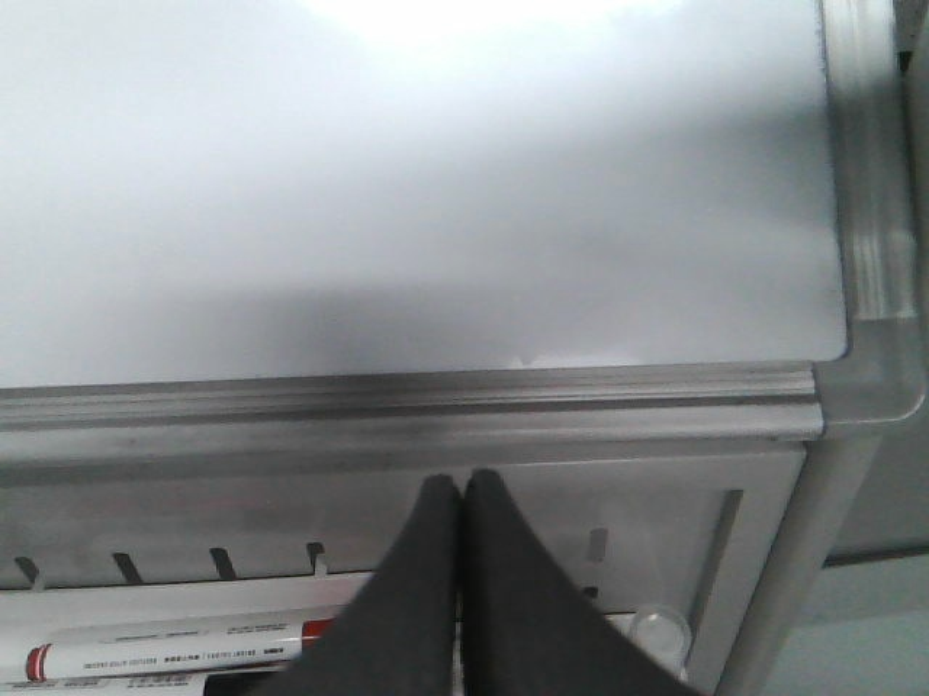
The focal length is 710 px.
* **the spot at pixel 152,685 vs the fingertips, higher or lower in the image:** lower
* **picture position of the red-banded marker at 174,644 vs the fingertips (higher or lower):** lower
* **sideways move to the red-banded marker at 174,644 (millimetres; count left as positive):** +123
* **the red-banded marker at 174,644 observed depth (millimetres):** 301
